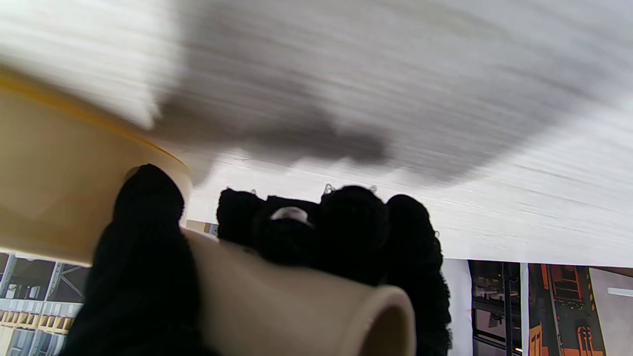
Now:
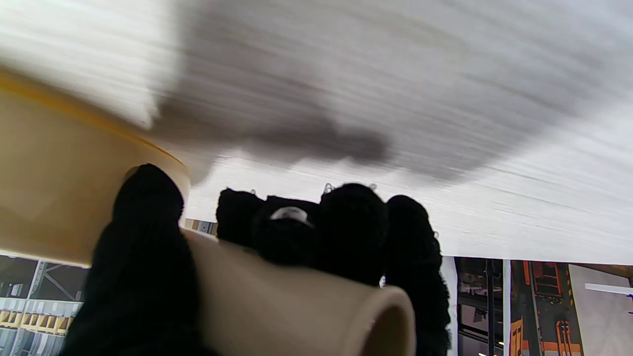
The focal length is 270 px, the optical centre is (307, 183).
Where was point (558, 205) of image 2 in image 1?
[586, 206]
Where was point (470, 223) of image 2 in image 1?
[488, 225]
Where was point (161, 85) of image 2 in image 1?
[162, 82]
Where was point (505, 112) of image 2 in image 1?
[534, 103]
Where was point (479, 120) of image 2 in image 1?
[503, 112]
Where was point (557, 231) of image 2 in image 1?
[583, 233]
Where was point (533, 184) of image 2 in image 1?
[560, 183]
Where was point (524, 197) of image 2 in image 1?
[549, 197]
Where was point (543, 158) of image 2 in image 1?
[573, 155]
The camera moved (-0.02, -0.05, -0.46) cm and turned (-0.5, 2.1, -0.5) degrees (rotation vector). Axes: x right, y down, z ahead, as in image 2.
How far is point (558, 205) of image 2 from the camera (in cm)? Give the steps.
Same point in image 1: (586, 206)
Lens distortion: small
Corrected for the turn = (586, 206) rotated by (0.5, -2.1, 0.5) degrees = (566, 205)
Parallax in x = 566 - 558 = 8 px, too small to triangulate
Estimated depth: about 12.8 cm
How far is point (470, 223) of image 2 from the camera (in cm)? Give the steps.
Same point in image 1: (488, 225)
Lens distortion: small
Corrected for the turn = (488, 225) rotated by (0.5, -2.1, 0.5) degrees = (473, 223)
Parallax in x = 473 - 470 = 3 px, too small to triangulate
Estimated depth: about 19.3 cm
